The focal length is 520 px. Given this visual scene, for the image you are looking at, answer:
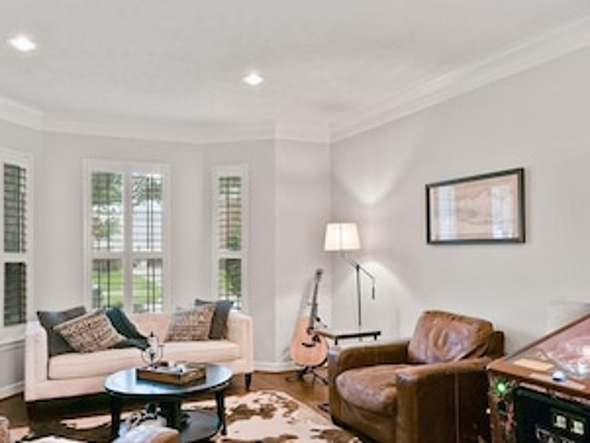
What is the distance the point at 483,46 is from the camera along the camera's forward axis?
3.67m

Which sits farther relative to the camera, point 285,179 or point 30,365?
point 285,179

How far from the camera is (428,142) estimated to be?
453 centimetres

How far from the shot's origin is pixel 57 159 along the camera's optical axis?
5380 mm

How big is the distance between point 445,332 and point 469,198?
1049 mm

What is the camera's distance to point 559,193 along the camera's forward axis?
3402mm

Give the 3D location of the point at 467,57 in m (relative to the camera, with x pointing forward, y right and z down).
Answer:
(3.88, 1.25, -1.17)

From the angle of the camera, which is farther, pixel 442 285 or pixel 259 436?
pixel 442 285

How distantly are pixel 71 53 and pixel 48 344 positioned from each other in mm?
2361

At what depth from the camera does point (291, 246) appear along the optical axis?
226 inches

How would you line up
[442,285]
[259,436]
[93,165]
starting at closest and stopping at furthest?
[259,436] < [442,285] < [93,165]

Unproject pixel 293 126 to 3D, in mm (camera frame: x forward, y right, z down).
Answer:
(5794, -28, -1022)

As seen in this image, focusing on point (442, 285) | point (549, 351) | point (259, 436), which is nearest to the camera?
point (549, 351)

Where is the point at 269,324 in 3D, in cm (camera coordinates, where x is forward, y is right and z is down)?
(564, -29, 115)

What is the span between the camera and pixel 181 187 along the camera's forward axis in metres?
5.95

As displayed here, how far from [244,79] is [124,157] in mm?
2066

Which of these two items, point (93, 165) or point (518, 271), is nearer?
point (518, 271)

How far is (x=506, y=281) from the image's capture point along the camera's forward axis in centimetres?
372

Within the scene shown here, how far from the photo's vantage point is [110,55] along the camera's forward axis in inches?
149

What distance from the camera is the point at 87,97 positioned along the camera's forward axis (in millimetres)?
4756

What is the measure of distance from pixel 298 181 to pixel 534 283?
9.64 ft

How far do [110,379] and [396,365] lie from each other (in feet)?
6.88

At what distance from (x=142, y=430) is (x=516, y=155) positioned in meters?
3.03
